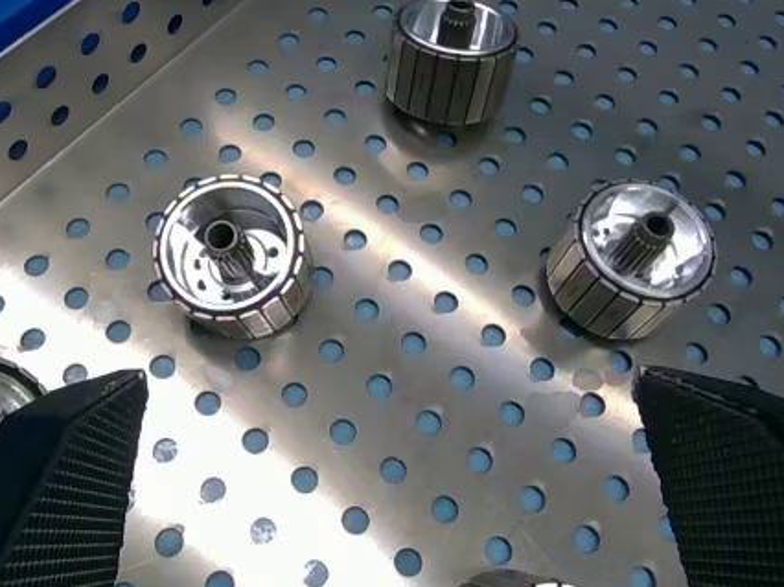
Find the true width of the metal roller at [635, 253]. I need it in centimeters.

About 3.5 centimeters

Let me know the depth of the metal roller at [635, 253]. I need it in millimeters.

About 187 millimeters

